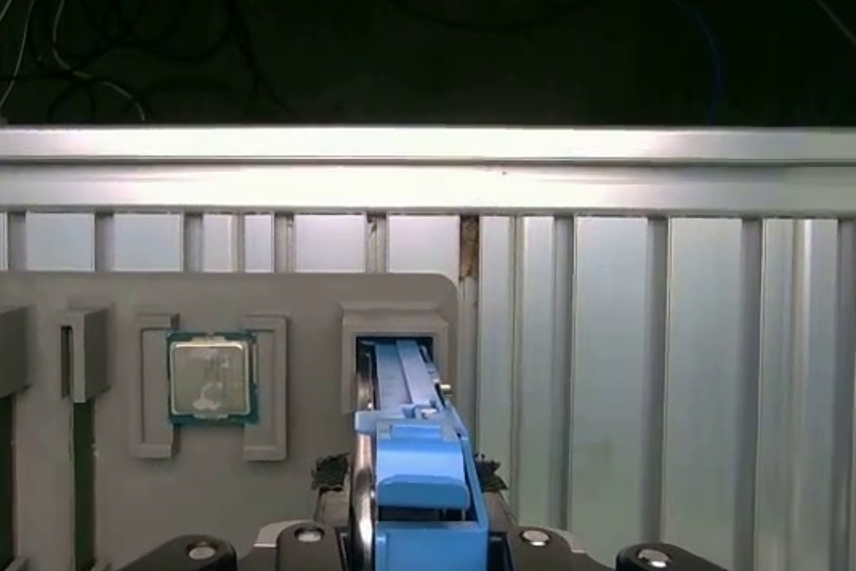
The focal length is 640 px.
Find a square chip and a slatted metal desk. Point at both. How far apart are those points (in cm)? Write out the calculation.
Square chip: pixel (210, 377), depth ≈ 25.5 cm
Slatted metal desk: pixel (632, 352), depth ≈ 26.9 cm
Gap in the image plane ≈ 17.7 cm
Depth gap = 26.9 - 25.5 = 1.4 cm
Total distance = √(gap in the image plane² + depth gap²) = √(17.7² + 1.4²) = 17.8 cm
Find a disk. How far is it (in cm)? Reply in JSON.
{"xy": [411, 456], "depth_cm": 12.8}
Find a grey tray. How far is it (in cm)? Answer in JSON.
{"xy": [295, 300], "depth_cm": 26.5}
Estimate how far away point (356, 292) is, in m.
0.265
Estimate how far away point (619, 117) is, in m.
1.078
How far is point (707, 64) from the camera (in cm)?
106.6
